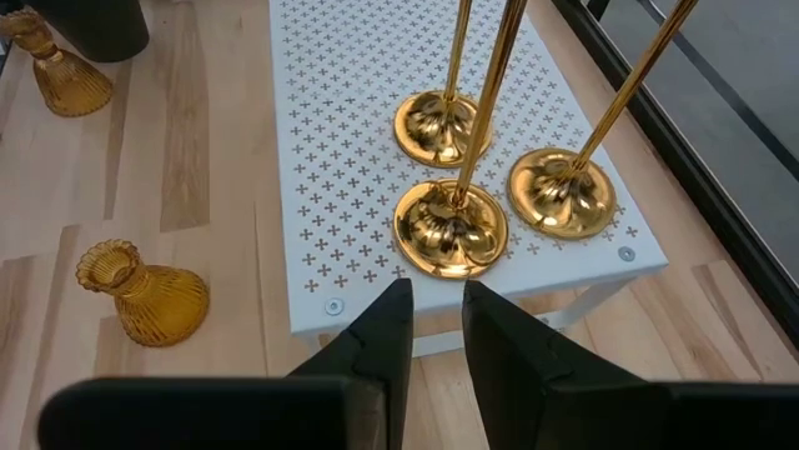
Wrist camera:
<question>Check whether the end effector's approach axis comes within 30 mm of the white perforated tray at (350, 149). (yes/no)</question>
<answer>No</answer>
<question>depth of the white perforated tray at (350, 149)
[mm] Answer in a sentence.</question>
<answer>I'd estimate 261 mm.</answer>
